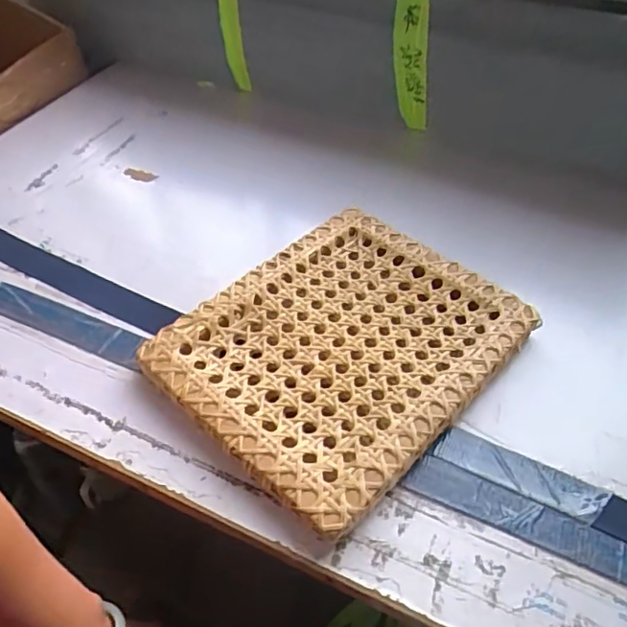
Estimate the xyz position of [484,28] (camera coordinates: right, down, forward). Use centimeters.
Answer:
(22.0, -36.6, 71.7)

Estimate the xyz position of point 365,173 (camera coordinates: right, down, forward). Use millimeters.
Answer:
(90, -241, 958)

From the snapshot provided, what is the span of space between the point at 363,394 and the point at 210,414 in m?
0.140

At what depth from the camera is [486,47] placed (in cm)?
74.2

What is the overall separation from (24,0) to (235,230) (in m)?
0.490

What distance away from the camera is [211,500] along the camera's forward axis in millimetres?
466

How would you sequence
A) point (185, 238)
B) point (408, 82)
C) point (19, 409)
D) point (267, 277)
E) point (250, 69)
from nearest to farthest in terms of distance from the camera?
point (19, 409), point (267, 277), point (408, 82), point (250, 69), point (185, 238)

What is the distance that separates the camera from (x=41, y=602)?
0.398 m

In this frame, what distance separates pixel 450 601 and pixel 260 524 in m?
0.156

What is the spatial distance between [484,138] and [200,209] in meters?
0.540

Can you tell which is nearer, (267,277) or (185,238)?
(267,277)

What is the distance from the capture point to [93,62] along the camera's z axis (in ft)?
3.196

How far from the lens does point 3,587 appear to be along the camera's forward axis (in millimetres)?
378

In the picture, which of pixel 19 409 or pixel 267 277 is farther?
pixel 267 277

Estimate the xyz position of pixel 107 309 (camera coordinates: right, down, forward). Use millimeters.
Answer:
(-223, -5, 605)

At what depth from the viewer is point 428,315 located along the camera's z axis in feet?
1.896

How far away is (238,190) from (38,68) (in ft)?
1.214

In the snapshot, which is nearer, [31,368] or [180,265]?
[31,368]

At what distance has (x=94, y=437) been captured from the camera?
50.3 cm

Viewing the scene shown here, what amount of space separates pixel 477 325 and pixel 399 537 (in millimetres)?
227

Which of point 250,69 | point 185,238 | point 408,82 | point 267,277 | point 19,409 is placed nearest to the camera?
point 19,409

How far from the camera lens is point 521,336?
0.556 metres

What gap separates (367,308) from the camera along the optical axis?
590mm
